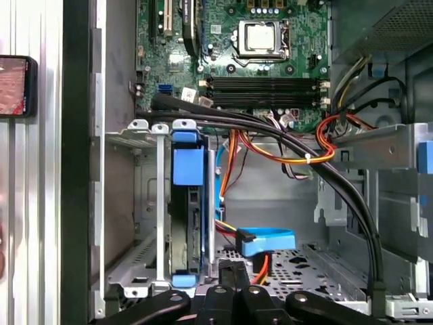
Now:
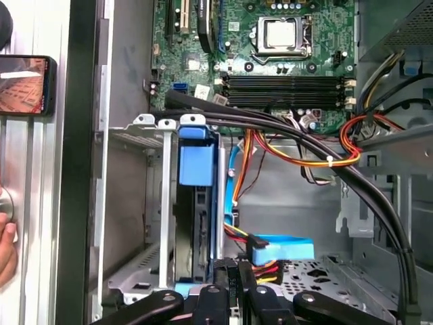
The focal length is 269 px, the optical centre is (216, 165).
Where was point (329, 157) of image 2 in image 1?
[307, 154]
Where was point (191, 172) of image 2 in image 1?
[184, 173]
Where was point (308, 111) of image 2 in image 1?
[287, 110]
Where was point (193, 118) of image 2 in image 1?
[184, 123]
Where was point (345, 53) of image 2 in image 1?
[320, 56]
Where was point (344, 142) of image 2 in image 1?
[320, 139]
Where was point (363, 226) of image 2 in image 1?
[338, 215]
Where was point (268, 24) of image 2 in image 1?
[249, 27]
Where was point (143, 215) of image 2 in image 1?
[133, 213]
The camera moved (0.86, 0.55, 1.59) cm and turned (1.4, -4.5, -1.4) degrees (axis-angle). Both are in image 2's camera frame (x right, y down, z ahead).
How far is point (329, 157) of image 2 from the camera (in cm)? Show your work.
Match in image 1: (307, 154)
Lens distortion: small
Without the rotation = (307, 154) rotated by (-1.4, 4.5, 1.4) degrees = (331, 163)
Parallax in y = 163 - 157 = 6 px, too small to triangulate
Estimated depth ≈ 22.8 cm
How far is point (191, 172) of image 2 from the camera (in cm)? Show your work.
Match in image 1: (184, 173)
Lens distortion: small
Without the rotation = (184, 173) rotated by (-1.4, 4.5, 1.4) degrees = (205, 179)
Parallax in x = 205 - 191 = 14 px
Pixels from centre = 205 - 216 = -11 px
Depth = (focal length * move right - pixels from centre * move ahead) / parallax = (269 * 0.86 - (-11) * 1.59) / 14 = (231.34 - (-17.49)) / 14 = 248.83 / 14 = 17.8 cm
